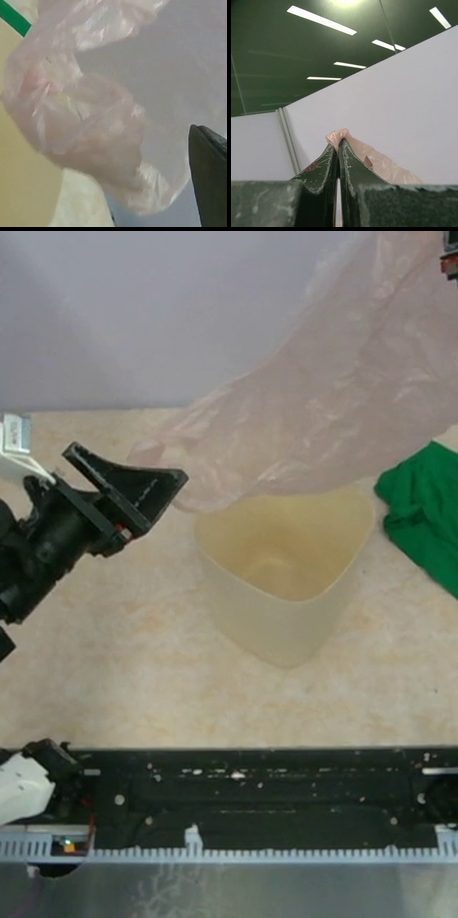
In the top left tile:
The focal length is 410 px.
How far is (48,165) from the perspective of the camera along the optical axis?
418 millimetres

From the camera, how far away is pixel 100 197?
905mm

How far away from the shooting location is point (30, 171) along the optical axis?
0.424 metres

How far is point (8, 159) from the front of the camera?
446mm

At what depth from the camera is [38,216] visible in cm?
37.5

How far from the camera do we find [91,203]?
0.872 m
